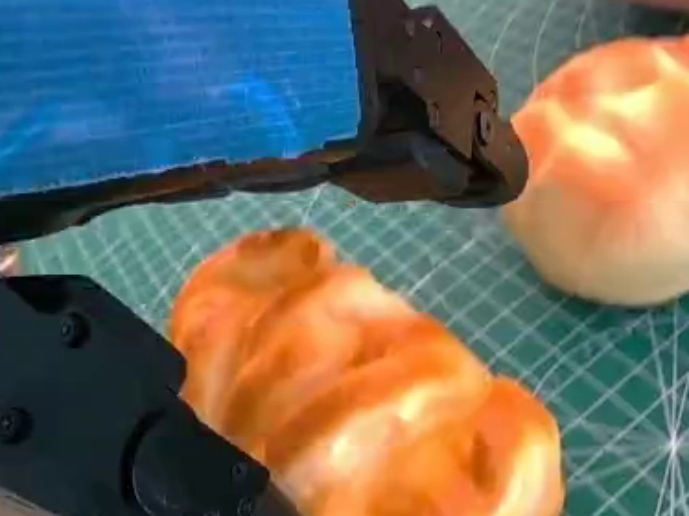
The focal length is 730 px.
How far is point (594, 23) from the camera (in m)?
0.283
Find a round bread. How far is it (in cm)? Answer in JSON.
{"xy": [660, 159], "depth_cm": 16.6}
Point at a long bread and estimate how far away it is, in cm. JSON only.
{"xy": [356, 426], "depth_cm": 13.4}
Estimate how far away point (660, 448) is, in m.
0.164
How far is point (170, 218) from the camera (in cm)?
30.4
